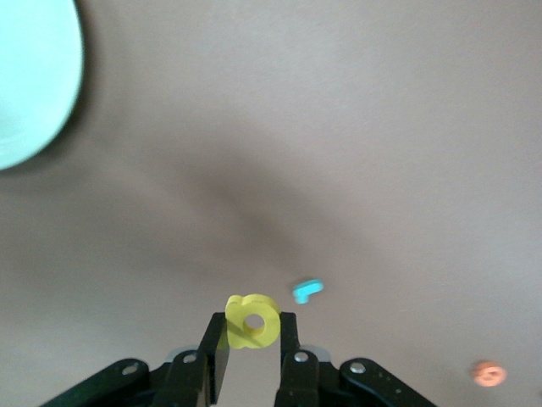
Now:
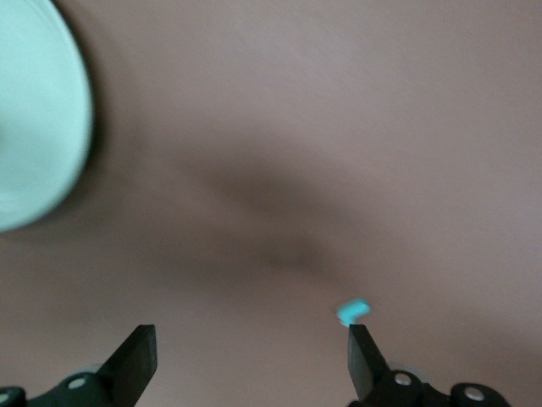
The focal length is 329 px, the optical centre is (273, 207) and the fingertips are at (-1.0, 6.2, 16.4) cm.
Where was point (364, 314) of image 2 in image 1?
[317, 292]
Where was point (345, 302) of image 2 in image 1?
[303, 282]
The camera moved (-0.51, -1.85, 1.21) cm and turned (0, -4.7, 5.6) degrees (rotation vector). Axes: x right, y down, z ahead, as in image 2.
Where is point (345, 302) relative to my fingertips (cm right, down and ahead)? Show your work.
Same point in image 1: (303, 282)
Lens distortion: small
Without the rotation = (303, 282) rotated by (0, 4.7, -5.6) degrees = (338, 278)
Parallax in y = 278 - 302 = -24 px
Pixels from centre = 278 - 207 = 71 px
Depth = (focal length * move down - pixels from centre * move ahead) / parallax = (329 * (-1.85) - 71 * 1.21) / (-24) = (-608.65 - 85.91) / (-24) = -694.56 / (-24) = 28.9 cm
Right of the camera = (x - centre x) * depth / focal length = (345 - 273) * 28.9 / 329 = 6.3 cm
Down from the camera = (y - centre y) * depth / focal length = (302 - 207) * 28.9 / 329 = 8.3 cm
Offset = (right, down, depth) - fingertips = (6.3, 8.3, 28.9) - (-1.0, 6.2, 16.4) = (7.3, 2.1, 12.5) cm
Between the fingers? no
